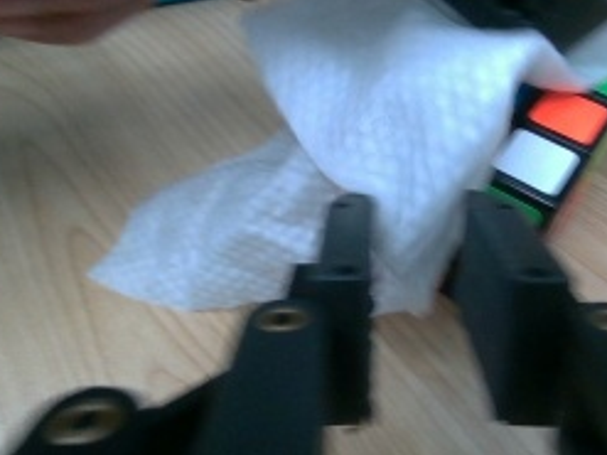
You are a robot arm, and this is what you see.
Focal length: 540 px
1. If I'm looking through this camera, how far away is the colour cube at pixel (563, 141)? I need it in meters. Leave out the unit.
0.095
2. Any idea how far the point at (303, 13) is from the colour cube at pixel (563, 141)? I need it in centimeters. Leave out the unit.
6.7
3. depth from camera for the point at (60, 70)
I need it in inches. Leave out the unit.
9.1
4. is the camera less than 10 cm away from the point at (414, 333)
no
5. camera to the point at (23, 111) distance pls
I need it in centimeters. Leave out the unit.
21.8
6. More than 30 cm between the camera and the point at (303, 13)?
no
